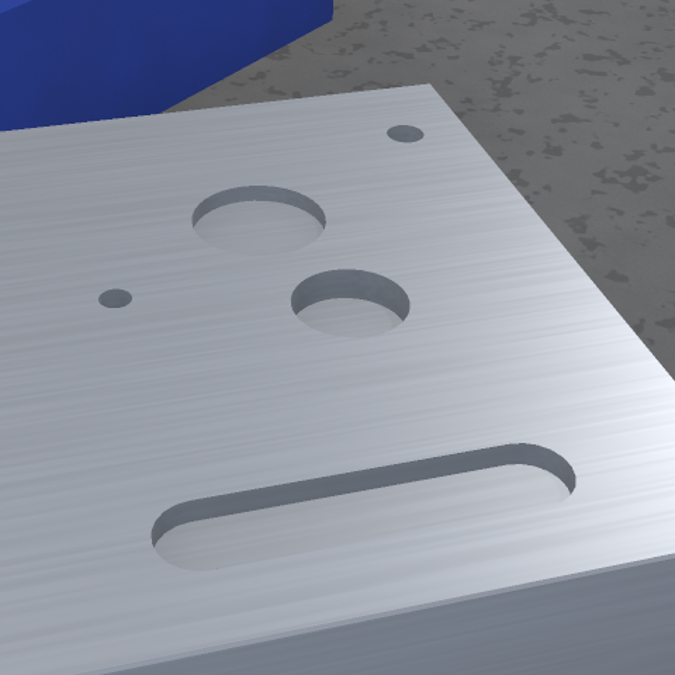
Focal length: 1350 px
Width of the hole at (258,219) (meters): 0.027
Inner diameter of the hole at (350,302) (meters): 0.022
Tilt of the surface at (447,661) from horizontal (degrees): 90
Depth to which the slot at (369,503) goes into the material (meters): 0.005
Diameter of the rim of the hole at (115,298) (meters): 0.006
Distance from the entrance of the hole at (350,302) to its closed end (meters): 0.007
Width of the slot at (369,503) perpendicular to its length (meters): 0.015
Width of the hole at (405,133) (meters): 0.008
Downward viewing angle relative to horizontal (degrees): 36
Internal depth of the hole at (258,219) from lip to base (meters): 0.004
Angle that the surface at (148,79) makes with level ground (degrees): 90
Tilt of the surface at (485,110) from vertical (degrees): 90
